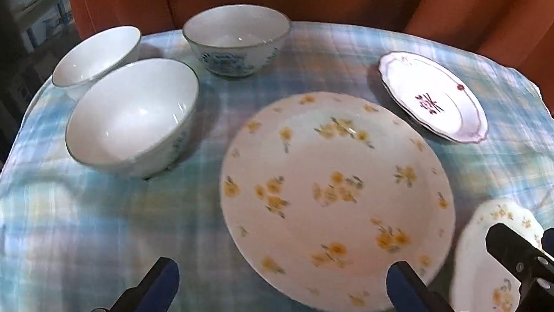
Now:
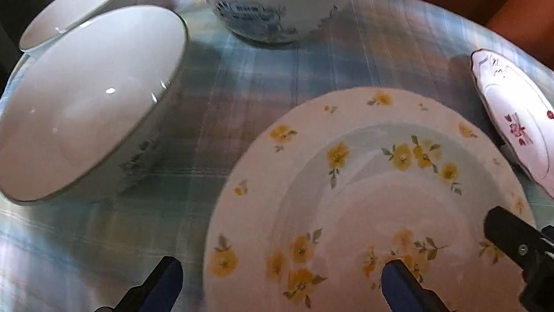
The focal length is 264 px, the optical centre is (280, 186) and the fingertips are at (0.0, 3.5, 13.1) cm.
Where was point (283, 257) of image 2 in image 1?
[262, 188]
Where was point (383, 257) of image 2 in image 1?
[325, 189]
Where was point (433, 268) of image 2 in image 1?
[362, 194]
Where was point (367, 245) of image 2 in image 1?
[314, 182]
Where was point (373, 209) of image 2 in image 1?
[314, 162]
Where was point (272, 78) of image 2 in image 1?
[241, 98]
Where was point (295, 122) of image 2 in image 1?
[259, 119]
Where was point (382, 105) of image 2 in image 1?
[309, 103]
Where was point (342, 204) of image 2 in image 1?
[294, 160]
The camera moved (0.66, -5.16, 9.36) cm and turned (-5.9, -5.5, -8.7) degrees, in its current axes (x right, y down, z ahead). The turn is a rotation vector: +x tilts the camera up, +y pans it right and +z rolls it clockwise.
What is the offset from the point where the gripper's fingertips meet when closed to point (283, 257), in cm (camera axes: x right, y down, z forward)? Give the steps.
Same point in image 1: (262, 188)
Lens distortion: small
Corrected for the turn = (262, 188) rotated by (5.9, 5.5, 8.7) degrees = (289, 160)
Disparity in y = 160 - 257 = -97 px
Pixels from centre = 160 - 186 = -26 px
Depth = (focal length * move down - pixels from centre * move ahead) / disparity = (264 * (-5.16) - (-26) * 9.36) / (-97) = (-1362.24 - (-243.36)) / (-97) = -1118.88 / (-97) = 11.5 cm
Right of the camera = (x - centre x) * depth / focal length = (283 - 280) * 11.5 / 264 = 0.1 cm
Down from the camera = (y - centre y) * depth / focal length = (257 - 186) * 11.5 / 264 = 3.1 cm
Offset = (right, down, depth) - fingertips = (0.1, 3.1, 11.5) - (0.0, 3.5, 13.1) = (0.1, -0.4, -1.6) cm
If I closed now, would that point be between the fingertips? yes
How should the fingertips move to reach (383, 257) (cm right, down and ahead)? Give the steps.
Same point in image 1: (325, 189)
Lens distortion: too large to triangulate
Depth by eye: about 13.1 cm
Right of the camera: about 5.5 cm
Down from the camera: about 3.8 cm
Offset = (right, down, depth) - fingertips = (5.5, 3.8, 13.1) - (0.0, 3.5, 13.1) = (5.5, 0.3, 0.0) cm
If I closed now, would that point be between the fingertips? no
